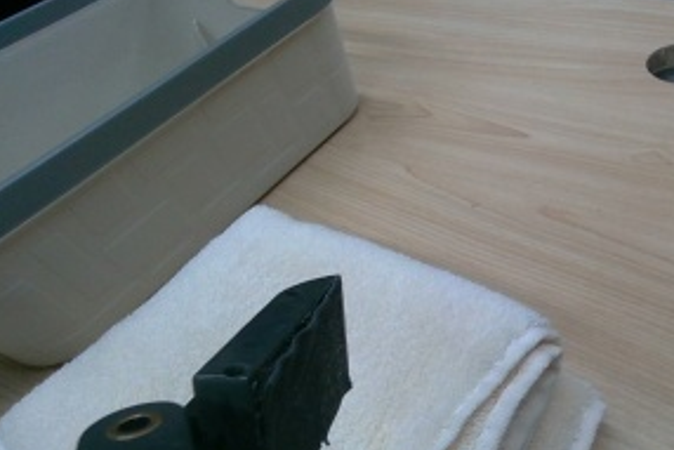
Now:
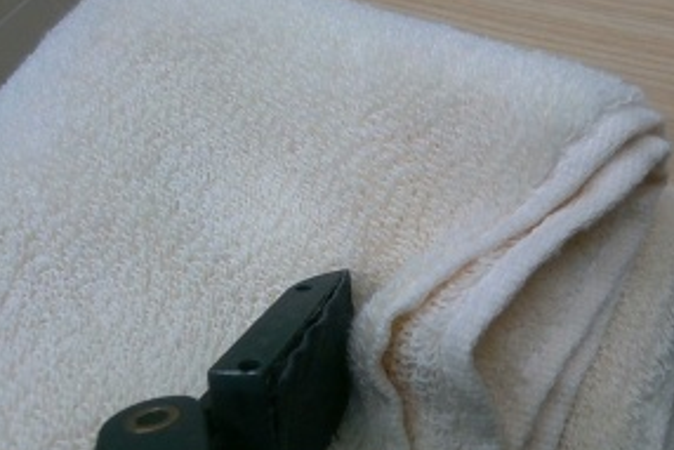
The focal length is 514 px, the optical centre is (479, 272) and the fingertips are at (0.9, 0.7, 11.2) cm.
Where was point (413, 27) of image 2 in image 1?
[430, 271]
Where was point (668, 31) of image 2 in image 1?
[578, 259]
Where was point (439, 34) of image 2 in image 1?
[444, 276]
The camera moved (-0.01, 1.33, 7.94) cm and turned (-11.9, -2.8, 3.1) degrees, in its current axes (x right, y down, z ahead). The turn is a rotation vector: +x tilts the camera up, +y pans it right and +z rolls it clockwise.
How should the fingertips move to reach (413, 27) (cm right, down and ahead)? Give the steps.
Same point in image 1: (430, 271)
Lens distortion: small
Without the rotation = (430, 271) rotated by (11.9, 2.8, -3.1) degrees = (452, 165)
Disparity in y = 165 - 27 = 138 px
Pixels from centre = 165 - 272 = -107 px
Depth = (focal length · move down - pixels from centre · move ahead) / disparity = (514 · 1.33 - (-107) · 7.94) / 138 = (683.62 - (-849.58)) / 138 = 1533.2 / 138 = 11.1 cm
Right of the camera = (x - centre x) · depth / focal length = (413 - 479) · 11.1 / 514 = -1.4 cm
Down from the camera = (y - centre y) · depth / focal length = (27 - 272) · 11.1 / 514 = -5.3 cm
Offset = (right, down, depth) - fingertips = (-1.4, -5.3, 11.1) - (0.9, 0.7, 11.2) = (-2.3, -6.0, -0.1) cm
Between the fingers? no
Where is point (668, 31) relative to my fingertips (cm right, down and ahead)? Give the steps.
Same point in image 1: (578, 259)
Lens distortion: small
Without the rotation = (578, 259) rotated by (11.9, 2.8, -3.1) degrees = (604, 143)
Disparity in y = 143 - 31 = 112 px
Pixels from centre = 143 - 272 = -129 px
Depth = (focal length · move down - pixels from centre · move ahead) / disparity = (514 · 1.33 - (-129) · 7.94) / 112 = (683.62 - (-1024.26)) / 112 = 1707.88 / 112 = 15.2 cm
Right of the camera = (x - centre x) · depth / focal length = (668 - 479) · 15.2 / 514 = 5.6 cm
Down from the camera = (y - centre y) · depth / focal length = (31 - 272) · 15.2 / 514 = -7.1 cm
Offset = (right, down, depth) - fingertips = (5.6, -7.1, 15.2) - (0.9, 0.7, 11.2) = (4.7, -7.8, 4.0) cm
Between the fingers? no
